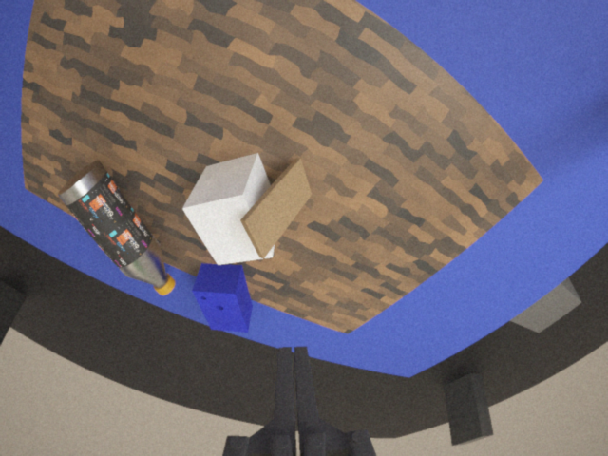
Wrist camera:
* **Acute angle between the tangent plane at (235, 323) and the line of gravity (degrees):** 90
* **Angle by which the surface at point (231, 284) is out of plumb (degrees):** 0
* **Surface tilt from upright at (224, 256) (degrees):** 90
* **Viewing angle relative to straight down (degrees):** 42
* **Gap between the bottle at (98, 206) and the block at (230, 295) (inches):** 1.4
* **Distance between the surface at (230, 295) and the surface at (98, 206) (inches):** 7.5
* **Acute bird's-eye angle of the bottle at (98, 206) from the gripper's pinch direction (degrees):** 71
